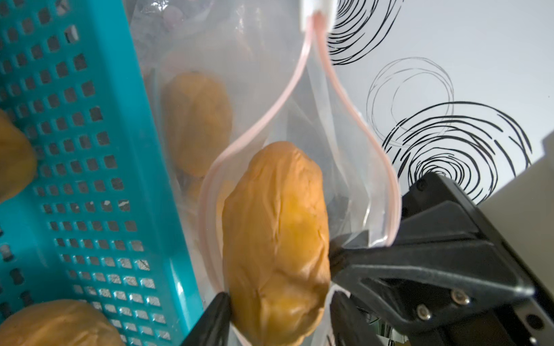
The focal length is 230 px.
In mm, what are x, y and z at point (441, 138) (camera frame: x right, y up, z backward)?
(392, 78, -532)

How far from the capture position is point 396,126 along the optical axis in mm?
580

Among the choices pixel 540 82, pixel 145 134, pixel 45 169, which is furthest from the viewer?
pixel 540 82

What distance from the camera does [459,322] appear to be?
0.403 feet

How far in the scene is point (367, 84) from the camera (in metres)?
0.59

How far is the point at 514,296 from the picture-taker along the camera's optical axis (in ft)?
0.32

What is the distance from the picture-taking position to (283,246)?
8.2 cm

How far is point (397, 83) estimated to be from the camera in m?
0.56

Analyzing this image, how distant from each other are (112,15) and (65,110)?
4.8 centimetres

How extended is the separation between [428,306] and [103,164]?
17.7 cm

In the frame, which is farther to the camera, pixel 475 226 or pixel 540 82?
pixel 540 82

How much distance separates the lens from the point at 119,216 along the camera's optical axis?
11.5 cm

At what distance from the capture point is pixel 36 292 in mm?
145

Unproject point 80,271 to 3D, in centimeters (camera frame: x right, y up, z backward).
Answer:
(-12.2, -5.7, -14.4)

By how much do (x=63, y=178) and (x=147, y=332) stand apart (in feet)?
0.31

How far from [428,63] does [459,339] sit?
0.57 m

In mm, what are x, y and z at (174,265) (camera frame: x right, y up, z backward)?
(-52, -44, -116)

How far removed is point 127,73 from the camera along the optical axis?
0.10 meters

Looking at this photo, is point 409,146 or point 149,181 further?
point 409,146

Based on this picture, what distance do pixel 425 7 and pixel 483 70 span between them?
0.18 meters

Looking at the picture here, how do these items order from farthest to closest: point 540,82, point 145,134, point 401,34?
point 401,34 → point 540,82 → point 145,134

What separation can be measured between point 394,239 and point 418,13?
1.977ft

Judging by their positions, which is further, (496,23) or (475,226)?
(496,23)
